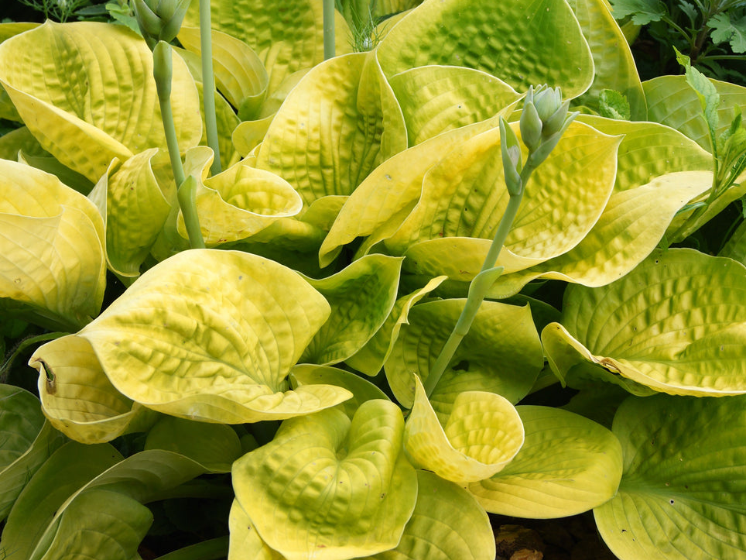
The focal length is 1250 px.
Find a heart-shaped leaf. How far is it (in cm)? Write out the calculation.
Pixel: (330, 486)
Edge pixels: (254, 524), (403, 451)
Size in pixels = √((403 - 254)² + (524 - 451)²) = 166 px
Real size ≈ 11.6 cm
Depth = focal length · real size / size in pixels = 1250 · 11.6 / 166 = 87.3 cm
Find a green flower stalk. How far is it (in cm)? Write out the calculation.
Pixel: (516, 175)
Edge pixels: (429, 396), (554, 87)
Size in pixels = √((554 - 429)² + (396 - 87)²) = 333 px
Real size ≈ 20.6 cm
Depth = focal length · real size / size in pixels = 1250 · 20.6 / 333 = 77.3 cm
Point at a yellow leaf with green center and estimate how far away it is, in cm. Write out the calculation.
Pixel: (212, 339)
Edge pixels: (80, 331), (307, 341)
Size in pixels = √((307 - 80)² + (341 - 331)²) = 227 px
Real size ≈ 15.9 cm
Depth = focal length · real size / size in pixels = 1250 · 15.9 / 227 = 87.6 cm
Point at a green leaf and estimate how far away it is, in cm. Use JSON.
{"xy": [680, 329], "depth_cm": 98.2}
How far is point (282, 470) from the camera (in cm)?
87.4
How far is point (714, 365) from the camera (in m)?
0.950
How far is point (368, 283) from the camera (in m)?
0.973
